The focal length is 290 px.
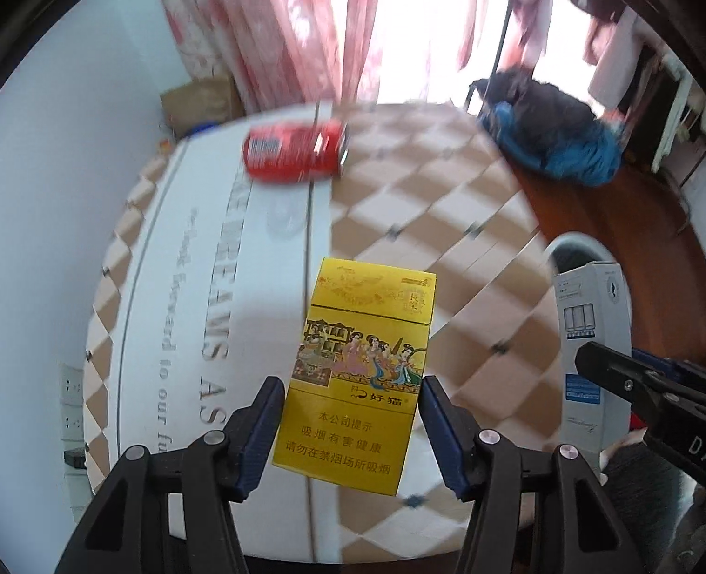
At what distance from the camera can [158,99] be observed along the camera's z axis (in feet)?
2.302

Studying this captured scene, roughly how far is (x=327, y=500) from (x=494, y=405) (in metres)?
0.159

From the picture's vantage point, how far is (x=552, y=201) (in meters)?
0.823

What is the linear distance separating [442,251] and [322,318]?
0.182 m

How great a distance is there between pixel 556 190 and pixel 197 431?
123.6 centimetres

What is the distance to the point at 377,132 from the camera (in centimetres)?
34.6

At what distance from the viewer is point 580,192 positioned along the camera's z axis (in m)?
0.841

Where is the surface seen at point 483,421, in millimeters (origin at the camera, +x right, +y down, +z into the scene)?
(109, 109, 198)

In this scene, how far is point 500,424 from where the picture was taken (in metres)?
0.195

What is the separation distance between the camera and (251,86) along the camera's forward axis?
0.800 meters

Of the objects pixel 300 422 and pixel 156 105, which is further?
pixel 156 105

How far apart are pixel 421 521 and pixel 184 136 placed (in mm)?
1327

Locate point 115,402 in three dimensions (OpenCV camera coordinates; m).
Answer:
(-0.269, 0.124, 0.218)

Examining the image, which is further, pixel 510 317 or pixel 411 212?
pixel 411 212

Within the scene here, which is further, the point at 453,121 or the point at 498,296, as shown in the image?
the point at 453,121

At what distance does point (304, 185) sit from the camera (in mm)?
312

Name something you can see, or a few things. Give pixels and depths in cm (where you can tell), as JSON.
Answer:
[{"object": "carton", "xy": [588, 335]}, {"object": "red drink can", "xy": [297, 149], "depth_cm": 29.2}, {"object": "yellow cigarette pack", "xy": [362, 377], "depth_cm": 10.8}, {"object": "checked tablecloth", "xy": [441, 252], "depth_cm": 26.4}]

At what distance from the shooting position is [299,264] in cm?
26.9
